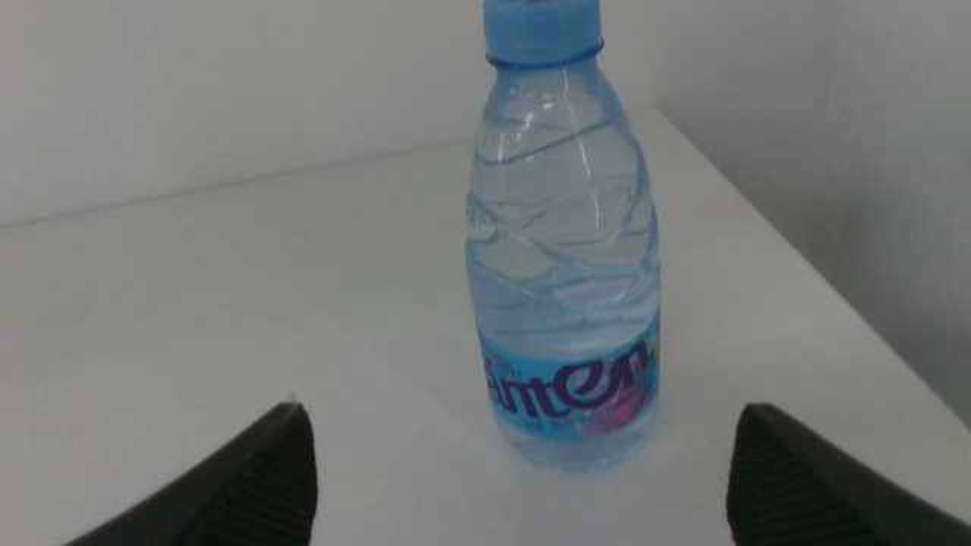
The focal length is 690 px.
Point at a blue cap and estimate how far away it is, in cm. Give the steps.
Pixel: (540, 31)
Edge pixels: (486, 32), (600, 32)
Apparent size = 600 - 486 = 114 px
Physical size ≈ 3.1 cm
Distance = focal length * physical size / apparent size = 690 * 3.1 / 114 = 18.8 cm
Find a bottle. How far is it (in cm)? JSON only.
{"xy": [562, 247], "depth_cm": 20.8}
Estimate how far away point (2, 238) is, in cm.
49.0
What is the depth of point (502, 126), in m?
0.20
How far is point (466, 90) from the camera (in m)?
0.52
